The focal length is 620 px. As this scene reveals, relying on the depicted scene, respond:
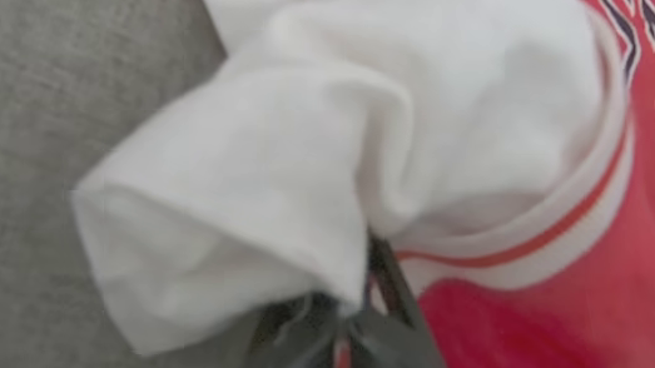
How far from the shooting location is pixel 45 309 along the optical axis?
3.48 inches

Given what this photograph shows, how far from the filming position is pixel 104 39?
0.094m

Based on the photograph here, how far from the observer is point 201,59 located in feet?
0.340

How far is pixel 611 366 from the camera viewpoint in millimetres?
117

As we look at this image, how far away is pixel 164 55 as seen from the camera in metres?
0.100

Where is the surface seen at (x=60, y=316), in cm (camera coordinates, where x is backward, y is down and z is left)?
(-9.0, 1.9, 3.8)

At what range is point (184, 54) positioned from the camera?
10.2 centimetres

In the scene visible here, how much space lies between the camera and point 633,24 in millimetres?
201

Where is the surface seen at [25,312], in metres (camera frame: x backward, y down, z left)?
(-0.087, 0.018, 0.042)

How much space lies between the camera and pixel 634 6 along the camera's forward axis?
20.3 cm

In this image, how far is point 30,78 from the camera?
0.088m
